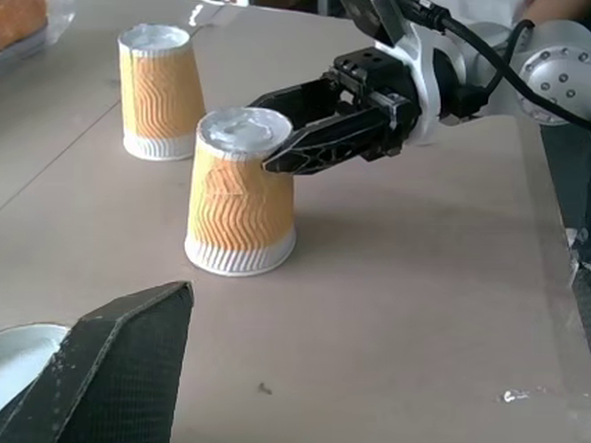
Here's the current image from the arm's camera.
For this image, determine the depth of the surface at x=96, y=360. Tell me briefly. The estimated depth of the surface at x=96, y=360 from the camera is 6.7 cm.
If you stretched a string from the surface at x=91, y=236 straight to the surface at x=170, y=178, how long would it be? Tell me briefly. Measured in 3D, the distance from the surface at x=91, y=236 to the surface at x=170, y=178 is 8.2 cm.
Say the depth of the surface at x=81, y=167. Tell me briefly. The surface at x=81, y=167 lies at roughly 43.2 cm from the camera.
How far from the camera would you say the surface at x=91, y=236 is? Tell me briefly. The distance from the camera to the surface at x=91, y=236 is 36.8 cm.
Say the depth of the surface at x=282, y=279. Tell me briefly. The z-distance from the camera to the surface at x=282, y=279 is 34.1 cm.
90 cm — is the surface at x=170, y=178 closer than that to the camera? Yes
